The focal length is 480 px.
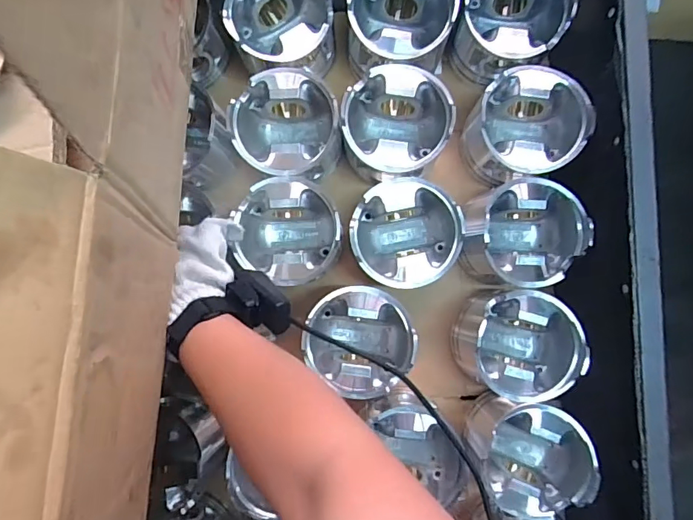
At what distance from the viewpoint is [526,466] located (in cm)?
52.9

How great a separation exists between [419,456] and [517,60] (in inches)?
17.49

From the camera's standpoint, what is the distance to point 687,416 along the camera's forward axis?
1373mm

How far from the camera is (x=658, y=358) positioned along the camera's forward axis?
0.405m

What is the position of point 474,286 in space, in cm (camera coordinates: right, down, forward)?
(15.1, 3.2, 56.6)

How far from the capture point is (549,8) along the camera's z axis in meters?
0.518

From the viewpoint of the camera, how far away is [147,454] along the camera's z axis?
364 millimetres

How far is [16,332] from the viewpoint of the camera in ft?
0.591

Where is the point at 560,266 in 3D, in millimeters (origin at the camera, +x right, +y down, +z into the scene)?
(226, 7, 508)

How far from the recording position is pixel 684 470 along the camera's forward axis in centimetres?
140.0

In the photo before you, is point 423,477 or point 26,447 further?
point 423,477

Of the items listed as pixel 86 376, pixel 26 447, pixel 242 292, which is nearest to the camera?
pixel 26 447

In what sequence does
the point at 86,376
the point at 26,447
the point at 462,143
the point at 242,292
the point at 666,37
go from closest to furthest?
the point at 26,447, the point at 86,376, the point at 242,292, the point at 462,143, the point at 666,37

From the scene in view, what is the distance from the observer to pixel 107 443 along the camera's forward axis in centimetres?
25.5

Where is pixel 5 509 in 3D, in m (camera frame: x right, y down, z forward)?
(-0.126, 0.092, 0.177)

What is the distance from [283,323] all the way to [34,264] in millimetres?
249

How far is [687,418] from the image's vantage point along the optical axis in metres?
1.370

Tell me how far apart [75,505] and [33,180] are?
0.142 m

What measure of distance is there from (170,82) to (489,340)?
41.1 centimetres

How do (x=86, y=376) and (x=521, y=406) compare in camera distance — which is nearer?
(x=86, y=376)

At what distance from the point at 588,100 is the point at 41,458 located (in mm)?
526

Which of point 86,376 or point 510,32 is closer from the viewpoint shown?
point 86,376

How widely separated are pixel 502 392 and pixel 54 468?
405 mm
